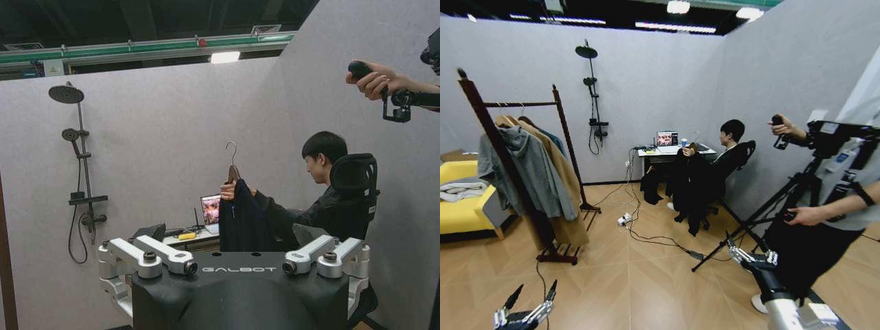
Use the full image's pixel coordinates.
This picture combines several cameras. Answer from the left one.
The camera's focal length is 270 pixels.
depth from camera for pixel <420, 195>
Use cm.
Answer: Estimated at 125.1 centimeters.
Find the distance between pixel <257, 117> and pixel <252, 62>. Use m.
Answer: Best guess: 0.510 meters.
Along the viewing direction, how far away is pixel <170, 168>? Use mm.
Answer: Somewhere near 2341 millimeters.
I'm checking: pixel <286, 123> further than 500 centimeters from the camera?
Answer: No
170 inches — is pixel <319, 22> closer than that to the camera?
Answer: Yes
